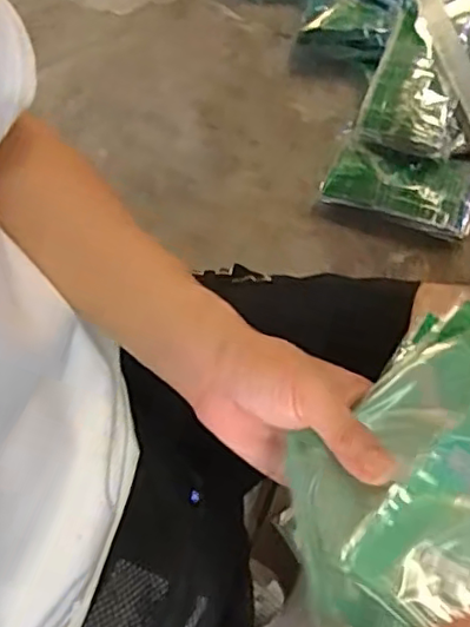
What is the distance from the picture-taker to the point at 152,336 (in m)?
0.421

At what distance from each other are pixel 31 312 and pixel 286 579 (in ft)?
2.500

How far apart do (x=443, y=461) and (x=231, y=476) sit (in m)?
0.199

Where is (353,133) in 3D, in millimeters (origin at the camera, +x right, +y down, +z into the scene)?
(211, -317, 1195)

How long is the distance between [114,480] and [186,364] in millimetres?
110

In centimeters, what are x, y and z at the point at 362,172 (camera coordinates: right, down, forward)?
(22.4, -24.6, 118.5)

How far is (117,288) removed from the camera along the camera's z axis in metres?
0.434

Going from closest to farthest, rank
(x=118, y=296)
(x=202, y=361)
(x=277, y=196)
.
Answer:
(x=202, y=361) → (x=118, y=296) → (x=277, y=196)

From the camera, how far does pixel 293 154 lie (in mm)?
1265

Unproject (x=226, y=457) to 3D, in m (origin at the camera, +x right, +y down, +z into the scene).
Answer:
(-0.005, 0.104, 0.499)

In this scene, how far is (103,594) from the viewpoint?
47.1 centimetres

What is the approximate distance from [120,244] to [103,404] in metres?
0.108

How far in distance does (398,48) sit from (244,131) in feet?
1.074

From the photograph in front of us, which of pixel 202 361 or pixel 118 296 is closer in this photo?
pixel 202 361

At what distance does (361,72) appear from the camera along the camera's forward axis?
128.4 centimetres

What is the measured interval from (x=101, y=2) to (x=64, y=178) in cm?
119.6

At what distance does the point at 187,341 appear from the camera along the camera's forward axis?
399mm

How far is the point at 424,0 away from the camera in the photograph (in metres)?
0.479

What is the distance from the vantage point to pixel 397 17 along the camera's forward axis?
120.6 centimetres

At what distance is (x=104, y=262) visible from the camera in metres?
0.438

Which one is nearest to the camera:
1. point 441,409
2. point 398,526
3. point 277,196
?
point 398,526

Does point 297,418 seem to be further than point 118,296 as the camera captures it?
No

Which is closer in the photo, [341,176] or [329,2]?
[341,176]
